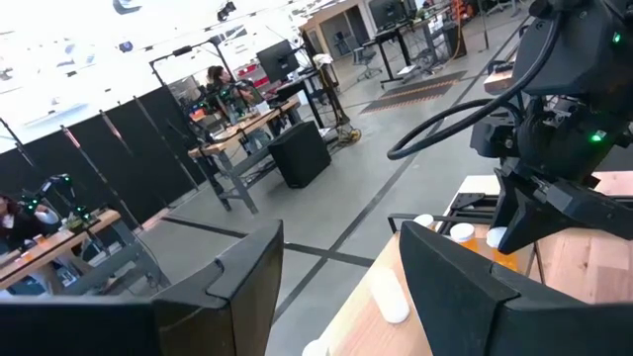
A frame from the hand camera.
Q: In the camera view, is neither 'the gripper is left of the white cap at [462, 231]' nor 'the white cap at [462, 231] is right of the gripper' false?
A: yes
Q: Where should a text box go to avoid covering the white cap at [462, 231], right or left?
A: left
Q: For the yellow bottle at [493, 238] to stay on its side of the gripper but get farther away, must it move left or right in the camera's view?
A: right
Q: To move the yellow bottle at [493, 238] farther from the middle of the picture, which way would it have to go, right or left?
A: right
